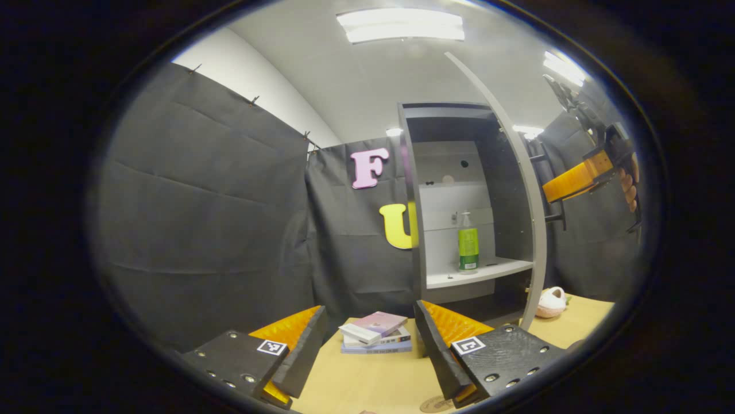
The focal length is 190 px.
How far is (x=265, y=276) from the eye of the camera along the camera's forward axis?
2.609 feet

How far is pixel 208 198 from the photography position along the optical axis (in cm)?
58.6

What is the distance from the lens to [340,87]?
6.918 ft

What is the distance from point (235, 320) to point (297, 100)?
2.779m

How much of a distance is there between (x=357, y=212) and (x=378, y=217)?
151mm

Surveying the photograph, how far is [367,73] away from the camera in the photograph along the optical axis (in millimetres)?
1822

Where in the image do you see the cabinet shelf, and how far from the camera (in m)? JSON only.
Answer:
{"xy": [488, 271], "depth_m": 0.438}

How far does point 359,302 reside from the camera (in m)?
0.994

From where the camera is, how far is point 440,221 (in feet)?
2.424

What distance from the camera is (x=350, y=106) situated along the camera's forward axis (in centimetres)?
257.1

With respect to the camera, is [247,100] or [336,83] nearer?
[247,100]

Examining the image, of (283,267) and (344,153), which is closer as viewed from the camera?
(283,267)

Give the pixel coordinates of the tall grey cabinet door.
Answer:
[534, 190]

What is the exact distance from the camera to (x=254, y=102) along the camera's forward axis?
2.807 ft

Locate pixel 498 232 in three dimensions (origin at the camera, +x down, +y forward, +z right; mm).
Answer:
(121, 649, 577)

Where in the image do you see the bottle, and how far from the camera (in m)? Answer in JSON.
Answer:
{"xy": [468, 248], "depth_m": 0.489}

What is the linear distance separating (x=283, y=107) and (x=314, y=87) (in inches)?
28.66

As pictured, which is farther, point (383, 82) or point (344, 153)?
point (383, 82)

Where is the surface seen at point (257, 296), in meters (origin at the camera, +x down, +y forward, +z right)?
(0.502, 0.698, -0.544)

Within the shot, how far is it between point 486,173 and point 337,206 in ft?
3.158
